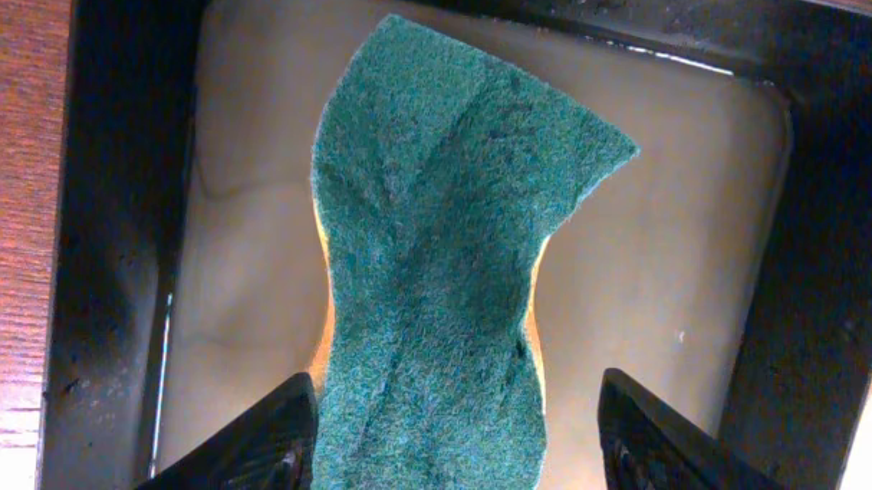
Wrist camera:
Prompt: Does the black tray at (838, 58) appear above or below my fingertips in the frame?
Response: above

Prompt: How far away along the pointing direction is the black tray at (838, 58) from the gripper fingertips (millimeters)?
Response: ~57 millimeters

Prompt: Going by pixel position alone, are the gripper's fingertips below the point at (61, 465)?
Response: no

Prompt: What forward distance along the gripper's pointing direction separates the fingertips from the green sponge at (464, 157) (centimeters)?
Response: ~3.2 centimeters

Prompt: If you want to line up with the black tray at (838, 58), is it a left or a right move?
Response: right

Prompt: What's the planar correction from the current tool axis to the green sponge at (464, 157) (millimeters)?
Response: 2 millimeters to the right / 41 millimeters up

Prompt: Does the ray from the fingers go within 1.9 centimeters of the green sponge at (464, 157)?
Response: no

